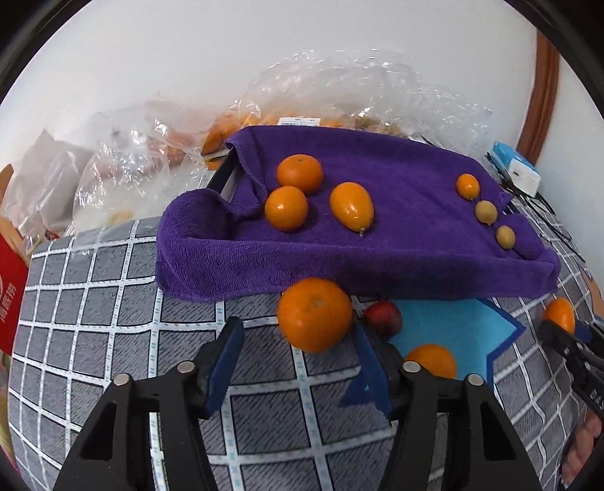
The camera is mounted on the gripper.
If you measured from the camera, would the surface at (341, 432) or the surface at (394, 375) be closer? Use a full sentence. Of the surface at (341, 432) and the surface at (394, 375), nearest the camera position is the surface at (394, 375).
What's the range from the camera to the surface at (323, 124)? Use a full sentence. The distance from the camera to the surface at (323, 124) is 10.5 in.
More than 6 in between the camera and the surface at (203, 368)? No
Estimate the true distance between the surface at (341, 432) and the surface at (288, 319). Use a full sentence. Measured in 3D, the distance from the surface at (341, 432) to the surface at (288, 319) is 2.6 in.
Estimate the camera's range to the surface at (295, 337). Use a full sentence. The surface at (295, 337) has a depth from the camera of 4.2 in.
